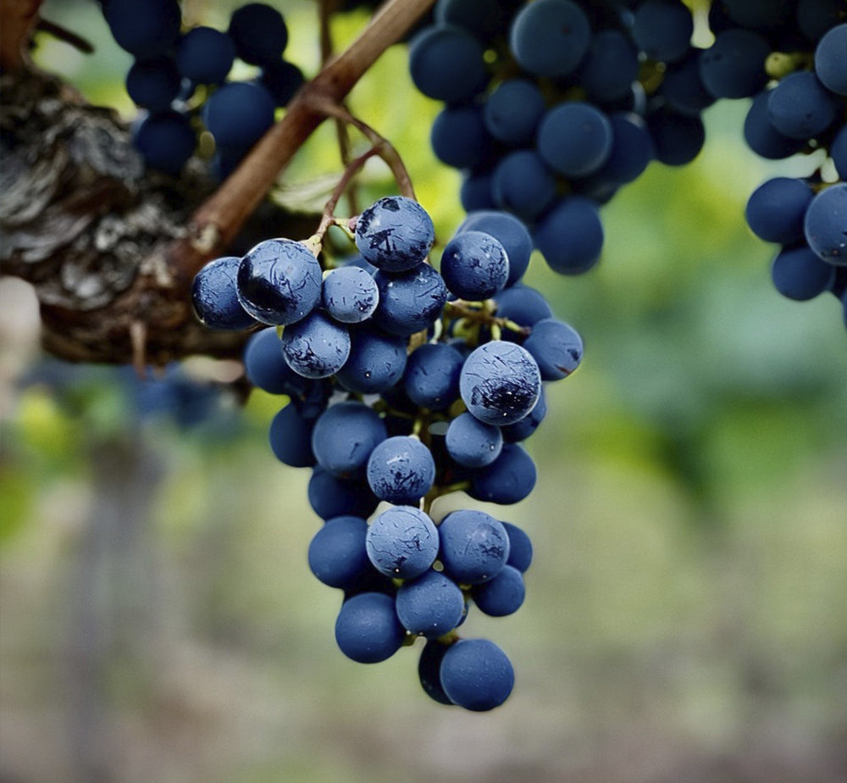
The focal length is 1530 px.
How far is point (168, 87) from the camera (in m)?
0.333
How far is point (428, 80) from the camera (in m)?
0.324
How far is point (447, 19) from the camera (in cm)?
32.8
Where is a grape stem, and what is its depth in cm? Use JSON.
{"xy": [373, 139], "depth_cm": 28.4}
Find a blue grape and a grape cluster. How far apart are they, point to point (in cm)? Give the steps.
Blue grape: pixel (279, 281), depth ≈ 23.4 cm
Grape cluster: pixel (406, 421), depth ≈ 28.0 cm
Offset in the image plane ≈ 2.9 cm
Depth offset = 28.0 - 23.4 = 4.6 cm
Distance = sqrt(offset in the image plane^2 + depth offset^2) = sqrt(2.9^2 + 4.6^2) = 5.4 cm
